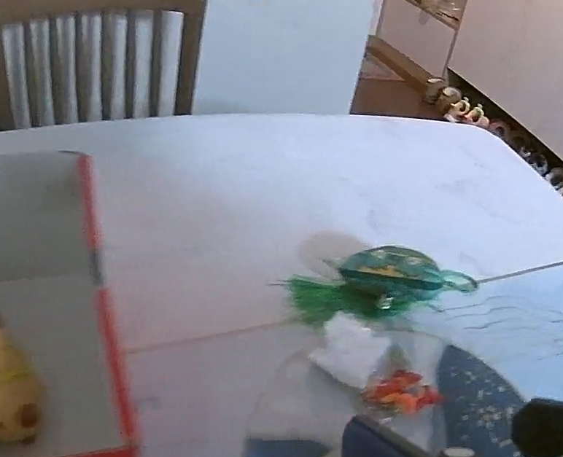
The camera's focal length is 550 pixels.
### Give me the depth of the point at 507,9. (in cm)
224.2 cm.

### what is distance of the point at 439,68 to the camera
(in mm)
2748 mm.

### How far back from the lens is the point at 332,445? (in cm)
32.8 cm.

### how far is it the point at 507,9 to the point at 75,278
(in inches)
97.4 in.

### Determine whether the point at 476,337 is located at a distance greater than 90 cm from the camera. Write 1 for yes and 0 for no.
0

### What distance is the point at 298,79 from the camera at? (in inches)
56.2 in.

